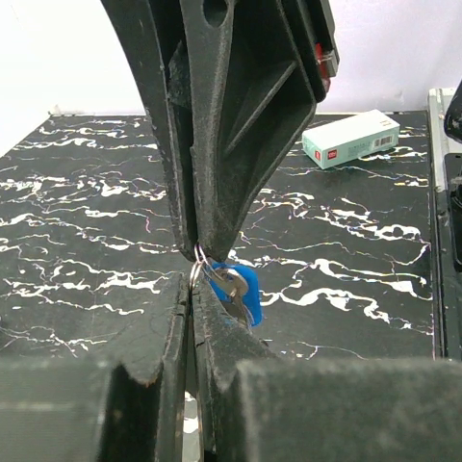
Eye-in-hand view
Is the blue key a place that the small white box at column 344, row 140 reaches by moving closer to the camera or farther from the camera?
Closer.
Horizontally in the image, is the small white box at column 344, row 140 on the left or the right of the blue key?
Right.
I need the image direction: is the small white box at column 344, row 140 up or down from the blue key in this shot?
Up.
